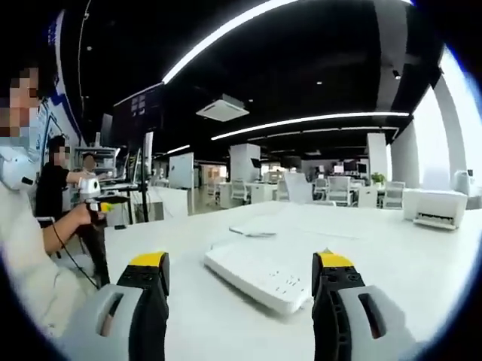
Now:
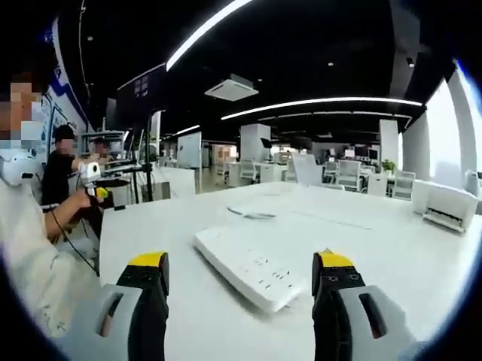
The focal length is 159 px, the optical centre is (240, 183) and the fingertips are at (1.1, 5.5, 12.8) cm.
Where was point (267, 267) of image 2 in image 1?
[280, 277]
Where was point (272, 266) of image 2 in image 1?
[284, 276]
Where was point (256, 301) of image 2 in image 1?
[273, 305]
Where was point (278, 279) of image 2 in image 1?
[292, 285]
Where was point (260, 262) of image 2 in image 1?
[272, 273]
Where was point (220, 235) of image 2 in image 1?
[229, 252]
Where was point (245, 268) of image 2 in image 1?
[261, 280]
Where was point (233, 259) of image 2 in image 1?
[248, 273]
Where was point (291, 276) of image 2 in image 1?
[301, 282]
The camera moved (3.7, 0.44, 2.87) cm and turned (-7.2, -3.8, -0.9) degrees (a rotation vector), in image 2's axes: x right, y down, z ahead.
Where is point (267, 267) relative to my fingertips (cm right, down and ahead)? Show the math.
Same point in image 1: (280, 277)
Lens distortion: too large to triangulate
Estimated depth ≈ 19.6 cm
Right of the camera ≈ 3.8 cm
Down from the camera ≈ 11.7 cm
Offset = (right, down, depth) - fingertips = (3.8, 11.7, 19.6) - (1.1, 5.5, 12.8) = (2.7, 6.2, 6.8) cm
If I closed now, would that point be between the fingertips? no
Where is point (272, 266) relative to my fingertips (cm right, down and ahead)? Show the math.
Same point in image 1: (284, 276)
Lens distortion: too large to triangulate
Estimated depth ≈ 19.7 cm
Right of the camera ≈ 4.5 cm
Down from the camera ≈ 11.7 cm
Offset = (right, down, depth) - fingertips = (4.5, 11.7, 19.7) - (1.1, 5.5, 12.8) = (3.4, 6.2, 6.9) cm
If I closed now, would that point be between the fingertips? no
